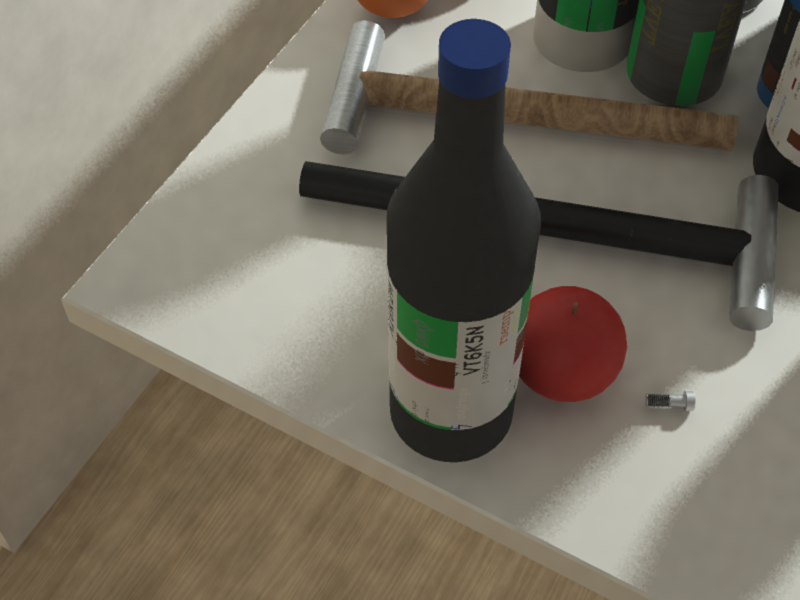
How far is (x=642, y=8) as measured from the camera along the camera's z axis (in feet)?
2.82

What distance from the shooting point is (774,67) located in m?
0.88

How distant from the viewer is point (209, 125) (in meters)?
1.43

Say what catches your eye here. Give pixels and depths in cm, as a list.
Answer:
- bottle (461, 261): 58.1 cm
- hammer (520, 105): 87.5 cm

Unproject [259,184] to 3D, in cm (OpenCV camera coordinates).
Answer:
(-9.8, -8.1, 86.4)

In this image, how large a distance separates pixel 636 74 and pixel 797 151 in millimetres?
142

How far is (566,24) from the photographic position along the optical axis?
894 mm

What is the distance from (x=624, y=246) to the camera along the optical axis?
0.82 metres

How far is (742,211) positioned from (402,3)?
29.7 centimetres

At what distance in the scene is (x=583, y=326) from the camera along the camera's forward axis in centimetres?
71.7

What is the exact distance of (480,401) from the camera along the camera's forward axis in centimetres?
68.4

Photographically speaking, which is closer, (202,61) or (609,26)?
(609,26)

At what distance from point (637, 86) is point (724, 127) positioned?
0.08 m

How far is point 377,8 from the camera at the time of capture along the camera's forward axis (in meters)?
0.93

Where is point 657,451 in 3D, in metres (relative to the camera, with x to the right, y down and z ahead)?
(0.155, 0.091, 0.743)

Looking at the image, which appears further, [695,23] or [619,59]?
[619,59]

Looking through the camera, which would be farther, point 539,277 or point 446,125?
point 539,277

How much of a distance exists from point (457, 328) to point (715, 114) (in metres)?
0.34
